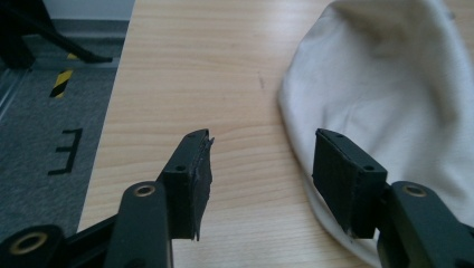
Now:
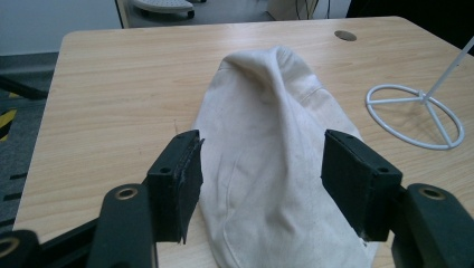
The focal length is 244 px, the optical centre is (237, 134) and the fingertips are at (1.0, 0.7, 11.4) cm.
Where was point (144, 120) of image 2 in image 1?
[226, 67]
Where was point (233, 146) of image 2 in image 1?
[338, 101]
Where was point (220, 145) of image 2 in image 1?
[321, 99]
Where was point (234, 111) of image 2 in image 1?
[338, 63]
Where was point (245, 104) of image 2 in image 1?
[352, 57]
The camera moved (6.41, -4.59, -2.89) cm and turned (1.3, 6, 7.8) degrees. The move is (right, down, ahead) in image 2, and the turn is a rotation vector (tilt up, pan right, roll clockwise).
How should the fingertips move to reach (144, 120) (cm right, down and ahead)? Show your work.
In image 1: (226, 67)
Lens distortion: small
With the camera's turn undone = (226, 67) rotated by (-1.3, -6, -7.8) degrees = (192, 76)
Disparity in x = 192 - 144 = 48 px
Pixels from centre = 192 - 237 = -45 px
Depth = (focal length * move right - pixels from centre * move ahead) / disparity = (244 * 6.41 - (-45) * (-2.89)) / 48 = (1564.04 - 130.05) / 48 = 1433.99 / 48 = 29.9 cm
Right of the camera = (x - centre x) * depth / focal length = (144 - 237) * 29.9 / 244 = -11.4 cm
Down from the camera = (y - centre y) * depth / focal length = (120 - 134) * 29.9 / 244 = -1.7 cm
From the fingertips = (right, down, depth) - fingertips = (-11.4, -1.7, 29.9) - (1.0, 0.7, 11.4) = (-12.4, -2.4, 18.5) cm
Between the fingers? no
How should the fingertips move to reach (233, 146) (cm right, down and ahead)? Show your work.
In image 1: (338, 101)
Lens distortion: small
With the camera's turn undone = (338, 101) rotated by (-1.3, -6, -7.8) degrees = (304, 97)
Disparity in x = 304 - 233 = 71 px
Pixels from centre = 304 - 237 = 67 px
Depth = (focal length * move right - pixels from centre * move ahead) / disparity = (244 * 6.41 - 67 * (-2.89)) / 71 = (1564.04 - (-193.63)) / 71 = 1757.67 / 71 = 24.8 cm
Right of the camera = (x - centre x) * depth / focal length = (233 - 237) * 24.8 / 244 = -0.4 cm
Down from the camera = (y - centre y) * depth / focal length = (146 - 134) * 24.8 / 244 = 1.2 cm
From the fingertips = (right, down, depth) - fingertips = (-0.4, 1.2, 24.8) - (1.0, 0.7, 11.4) = (-1.4, 0.5, 13.4) cm
Between the fingers? no
